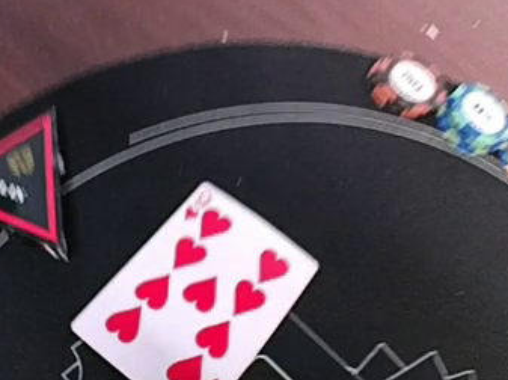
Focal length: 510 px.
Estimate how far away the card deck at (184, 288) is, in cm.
20.4
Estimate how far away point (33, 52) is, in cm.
25.9
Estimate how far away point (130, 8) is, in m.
0.282
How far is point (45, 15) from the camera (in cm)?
27.4
